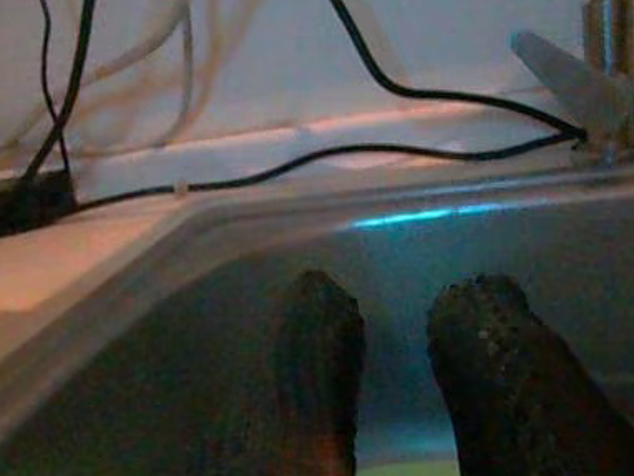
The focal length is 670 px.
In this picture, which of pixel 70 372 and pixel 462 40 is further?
pixel 462 40

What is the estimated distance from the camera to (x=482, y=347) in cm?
7.9

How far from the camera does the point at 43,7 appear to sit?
48.4 cm

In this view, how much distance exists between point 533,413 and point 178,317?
0.29m

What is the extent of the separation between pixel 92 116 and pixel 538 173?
337mm

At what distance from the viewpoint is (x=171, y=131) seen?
506mm

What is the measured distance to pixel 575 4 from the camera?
0.39 meters

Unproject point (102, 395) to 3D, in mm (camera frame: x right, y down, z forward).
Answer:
(-92, 68, 286)

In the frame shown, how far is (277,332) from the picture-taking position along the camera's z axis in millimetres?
85

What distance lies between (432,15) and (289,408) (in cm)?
38.7

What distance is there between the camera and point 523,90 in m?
0.41

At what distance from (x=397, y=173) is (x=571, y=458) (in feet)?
1.25

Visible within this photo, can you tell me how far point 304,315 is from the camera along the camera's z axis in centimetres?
9.0

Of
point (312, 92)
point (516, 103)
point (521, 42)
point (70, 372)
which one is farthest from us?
point (312, 92)

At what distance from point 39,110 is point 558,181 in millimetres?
377

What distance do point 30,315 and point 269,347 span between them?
11.42 inches

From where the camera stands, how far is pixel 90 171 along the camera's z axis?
0.52m

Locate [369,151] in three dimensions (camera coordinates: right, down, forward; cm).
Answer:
(3.6, -5.9, 45.4)

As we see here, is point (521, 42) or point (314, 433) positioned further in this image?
point (521, 42)

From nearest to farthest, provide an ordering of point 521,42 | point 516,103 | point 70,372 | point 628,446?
point 628,446
point 70,372
point 521,42
point 516,103

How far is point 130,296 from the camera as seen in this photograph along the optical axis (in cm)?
33.8

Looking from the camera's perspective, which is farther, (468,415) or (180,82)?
(180,82)

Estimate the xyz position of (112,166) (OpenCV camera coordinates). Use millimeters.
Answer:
(-156, -54, 517)
